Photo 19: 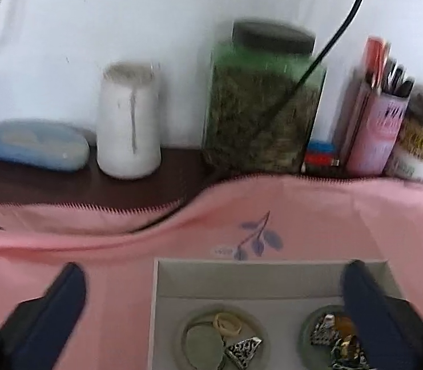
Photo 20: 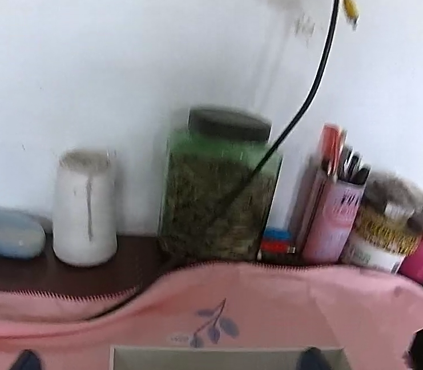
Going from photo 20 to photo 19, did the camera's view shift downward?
Yes.

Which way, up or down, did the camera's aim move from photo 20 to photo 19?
Down.

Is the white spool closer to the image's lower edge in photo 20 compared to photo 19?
Yes.

